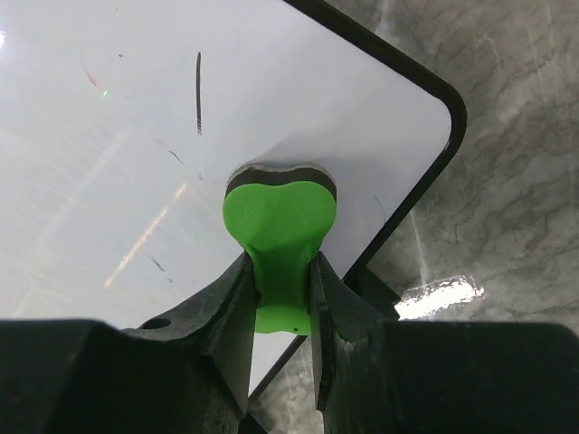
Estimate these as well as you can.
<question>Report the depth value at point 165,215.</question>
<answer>roughly 12.9cm</answer>
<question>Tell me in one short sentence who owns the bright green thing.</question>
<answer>The photo doesn't show who owns it, so I can't tell.</answer>
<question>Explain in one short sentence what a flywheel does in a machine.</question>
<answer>A flywheel stores rotational energy and smooths out changes in speed.</answer>
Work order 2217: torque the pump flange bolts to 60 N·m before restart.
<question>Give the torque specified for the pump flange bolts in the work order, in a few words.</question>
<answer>60 N·m</answer>
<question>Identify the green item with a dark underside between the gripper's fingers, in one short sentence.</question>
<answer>It looks like a whiteboard eraser.</answer>
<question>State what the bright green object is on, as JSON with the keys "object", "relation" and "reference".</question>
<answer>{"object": "bright green object", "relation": "on", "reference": "white board with a dark rim"}</answer>
